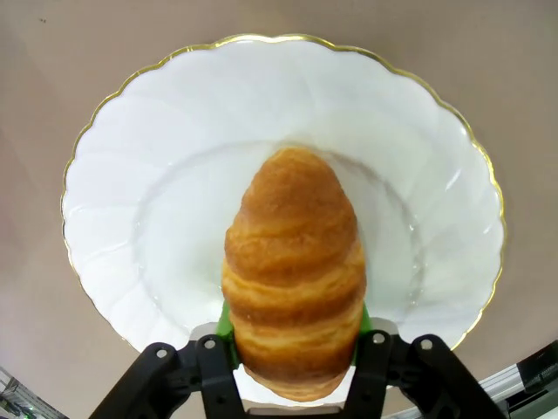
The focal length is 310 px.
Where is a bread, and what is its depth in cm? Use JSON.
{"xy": [295, 279], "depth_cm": 9.5}
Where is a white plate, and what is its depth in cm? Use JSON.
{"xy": [169, 153], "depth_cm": 11.4}
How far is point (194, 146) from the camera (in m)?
0.11
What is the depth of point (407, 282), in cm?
14.0
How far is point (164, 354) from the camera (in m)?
0.10
